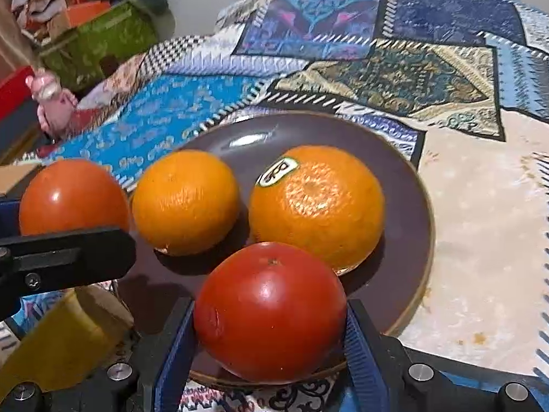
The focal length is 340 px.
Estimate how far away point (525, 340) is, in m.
0.129
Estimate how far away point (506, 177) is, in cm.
18.4
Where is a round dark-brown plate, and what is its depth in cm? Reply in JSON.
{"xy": [390, 281], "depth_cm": 16.3}
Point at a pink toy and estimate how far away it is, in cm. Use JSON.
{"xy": [57, 104], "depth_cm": 80.9}
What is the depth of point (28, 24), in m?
1.119
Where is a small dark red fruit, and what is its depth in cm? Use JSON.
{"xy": [272, 306], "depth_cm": 9.2}
